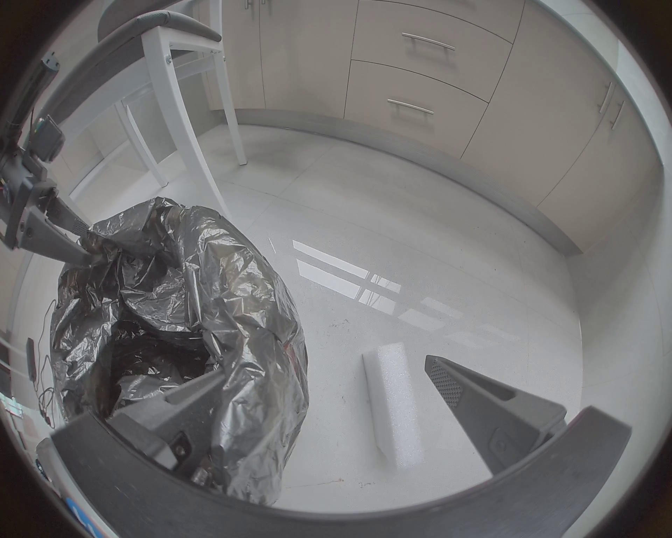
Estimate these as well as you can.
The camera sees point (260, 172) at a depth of 0.533 metres.
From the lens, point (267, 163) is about 0.561 metres away.
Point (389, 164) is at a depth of 0.618 metres.
